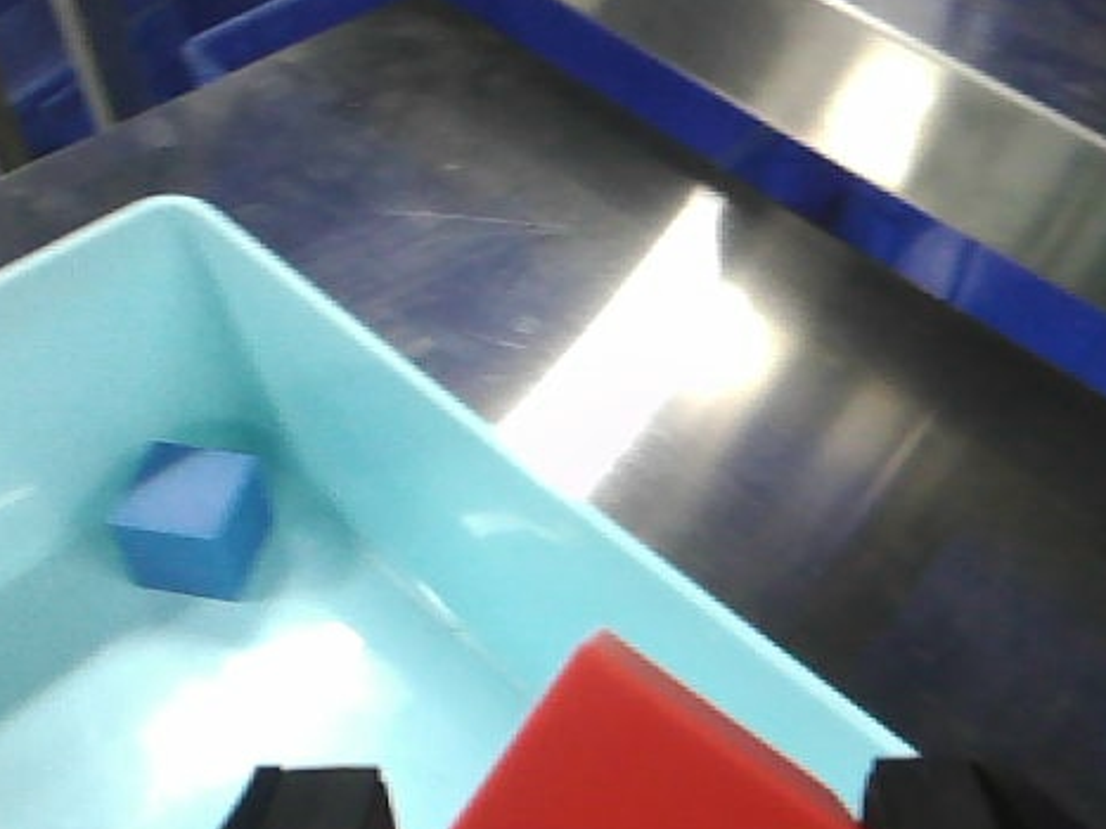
Edge to edge, the blue cube spans 1.8in.
The blue cube has a depth from the camera of 14.0in.
